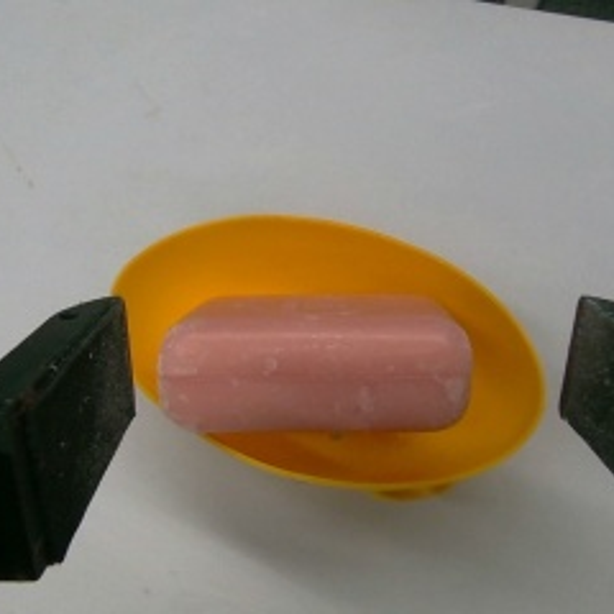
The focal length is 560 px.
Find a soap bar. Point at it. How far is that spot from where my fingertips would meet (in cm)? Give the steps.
Where the fingertips would meet: at (345, 339), depth ≈ 11.2 cm
Soap bar: at (351, 362), depth ≈ 13.2 cm
Ahead = object depth - fingertip depth = 13.2 - 11.2 = 2.0 cm
Right of the fingertips ≈ 0.3 cm
Down from the fingertips ≈ 0.7 cm
Distance = sqrt(ahead^2 + right^2 + down^2) = sqrt(2.0^2 + 0.3^2 + 0.7^2) = 2.1 cm
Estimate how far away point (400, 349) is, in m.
0.132
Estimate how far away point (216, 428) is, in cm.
13.9
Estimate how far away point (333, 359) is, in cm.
13.2
